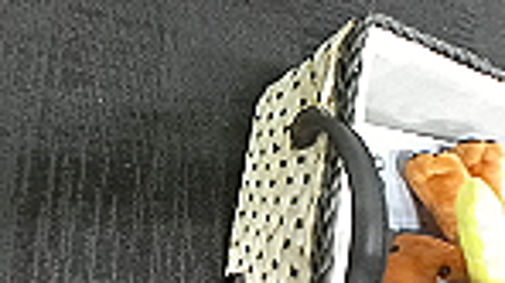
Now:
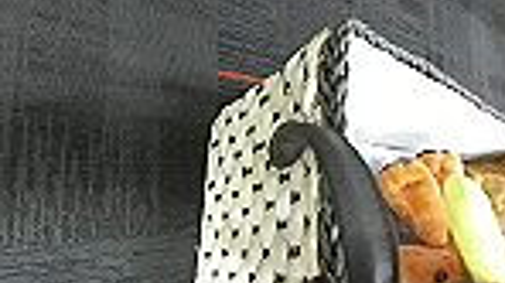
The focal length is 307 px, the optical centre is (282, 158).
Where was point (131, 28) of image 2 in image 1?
[193, 25]
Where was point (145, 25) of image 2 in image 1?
[210, 20]
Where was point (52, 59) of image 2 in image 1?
[93, 68]
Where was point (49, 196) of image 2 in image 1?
[80, 254]
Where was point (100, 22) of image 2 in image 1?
[155, 18]
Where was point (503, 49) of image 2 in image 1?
out of view
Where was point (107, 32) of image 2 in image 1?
[163, 31]
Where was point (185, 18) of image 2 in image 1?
[262, 11]
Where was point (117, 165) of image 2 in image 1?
[170, 209]
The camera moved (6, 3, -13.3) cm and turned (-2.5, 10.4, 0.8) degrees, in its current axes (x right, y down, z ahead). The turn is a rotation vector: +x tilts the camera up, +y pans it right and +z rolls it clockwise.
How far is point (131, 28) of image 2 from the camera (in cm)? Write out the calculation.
Match in image 1: (193, 25)
Lens distortion: small
With the camera's turn undone = (193, 25) rotated by (2.5, -10.4, -0.8) degrees = (124, 0)
Parallax in y = 0 - 28 = -28 px
Pixels from centre = 0 - 158 = -158 px
Depth = (focal length * move down - pixels from centre * move ahead) / parallax = (307 * 3 - (-158) * (-13.3)) / (-28) = (921 - 2101.4) / (-28) = -1180.4 / (-28) = 42.2 cm
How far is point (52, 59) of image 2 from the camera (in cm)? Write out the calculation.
Match in image 1: (93, 68)
Lens distortion: small
With the camera's turn undone = (93, 68) rotated by (2.5, -10.4, -0.8) degrees = (0, 42)
Parallax in x = 0 - 52 = -52 px
Pixels from centre = 0 - 282 = -282 px
Depth = (focal length * move right - pixels from centre * move ahead) / parallax = (307 * 6 - (-282) * (-13.3)) / (-52) = (1842 - 3750.6) / (-52) = -1908.6 / (-52) = 36.7 cm
